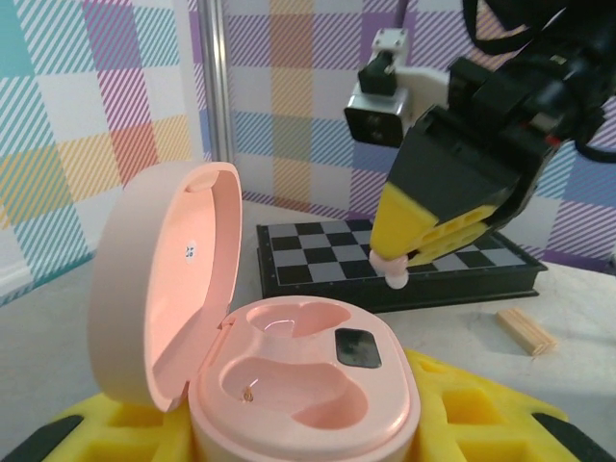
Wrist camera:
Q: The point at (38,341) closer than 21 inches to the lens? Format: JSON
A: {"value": true}
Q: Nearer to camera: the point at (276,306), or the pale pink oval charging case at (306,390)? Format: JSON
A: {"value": "pale pink oval charging case at (306,390)"}
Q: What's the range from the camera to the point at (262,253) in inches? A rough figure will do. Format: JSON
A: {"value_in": 20}
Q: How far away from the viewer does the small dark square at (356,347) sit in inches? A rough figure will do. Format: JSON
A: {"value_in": 3}
